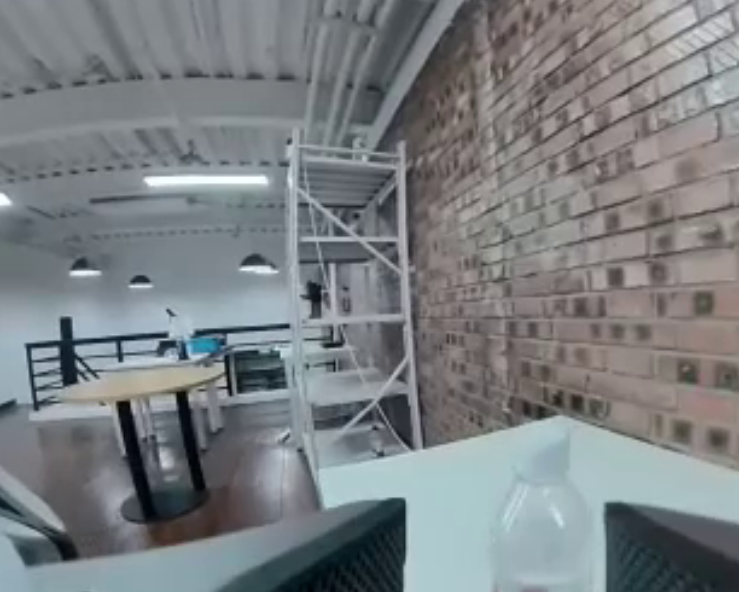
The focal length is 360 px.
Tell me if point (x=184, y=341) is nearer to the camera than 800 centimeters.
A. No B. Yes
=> B
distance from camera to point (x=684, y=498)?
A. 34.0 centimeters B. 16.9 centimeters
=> A
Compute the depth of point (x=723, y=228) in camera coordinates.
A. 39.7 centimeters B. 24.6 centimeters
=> A
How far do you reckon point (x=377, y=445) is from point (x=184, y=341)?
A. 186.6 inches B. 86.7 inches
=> B
